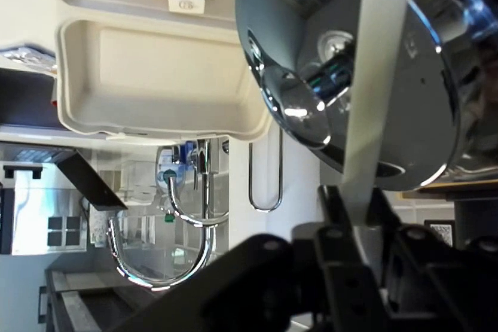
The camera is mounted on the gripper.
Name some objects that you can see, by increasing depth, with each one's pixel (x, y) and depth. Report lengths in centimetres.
- white rectangular tray: [122, 78]; 50.5 cm
- chrome faucet: [200, 158]; 109.0 cm

